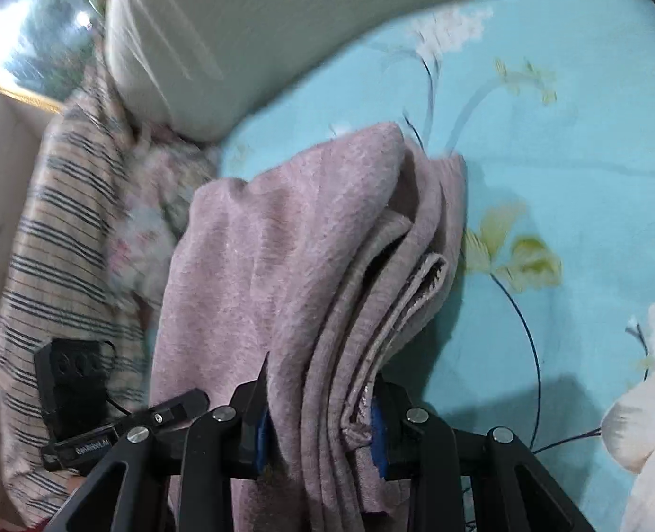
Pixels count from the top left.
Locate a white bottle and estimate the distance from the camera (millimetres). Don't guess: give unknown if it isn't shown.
unknown
Estimate the camera's range to the sheet at 559,172. In millimetres, please. Leave out the unit. Don't guess: give unknown if it isn't shown.
109
At which pixel can you see a floral cloth, and how far away, in millimetres? Don't guess: give unknown if it isn't shown.
152,210, 532 millimeters
